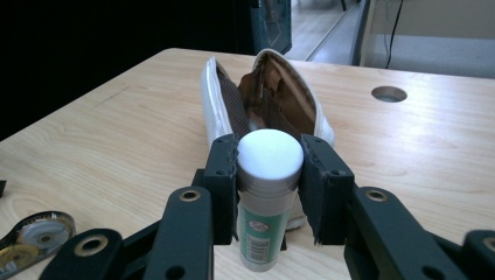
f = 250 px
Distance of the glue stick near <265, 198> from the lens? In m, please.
0.090 m

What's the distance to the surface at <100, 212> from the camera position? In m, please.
0.285 m

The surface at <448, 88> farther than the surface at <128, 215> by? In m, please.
0.106 m

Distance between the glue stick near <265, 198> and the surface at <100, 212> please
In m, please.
0.268 m

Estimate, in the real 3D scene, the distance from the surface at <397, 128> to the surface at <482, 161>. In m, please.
0.090 m

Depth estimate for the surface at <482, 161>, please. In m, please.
0.273 m

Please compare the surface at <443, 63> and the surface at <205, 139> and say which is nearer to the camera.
the surface at <205, 139>

